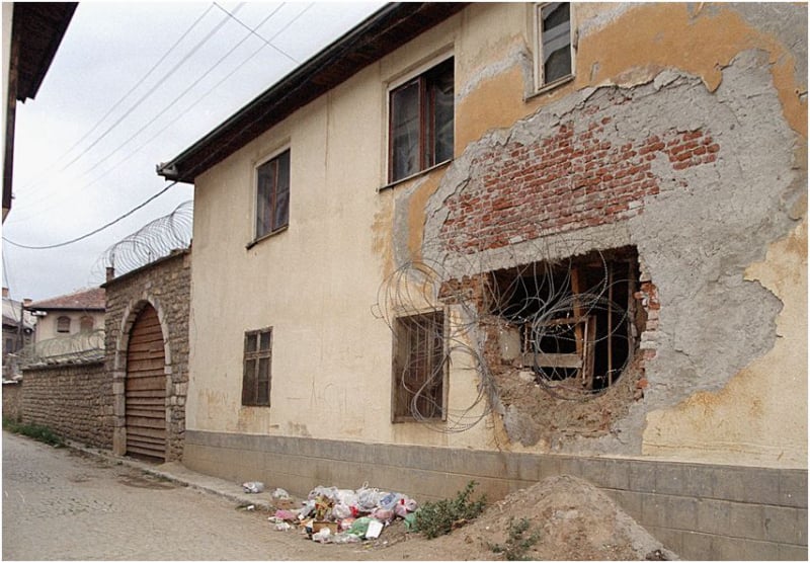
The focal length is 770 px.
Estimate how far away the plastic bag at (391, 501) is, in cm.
834.4
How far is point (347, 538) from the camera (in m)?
7.973
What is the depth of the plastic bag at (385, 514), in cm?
814.1
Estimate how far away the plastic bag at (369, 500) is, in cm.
860.2
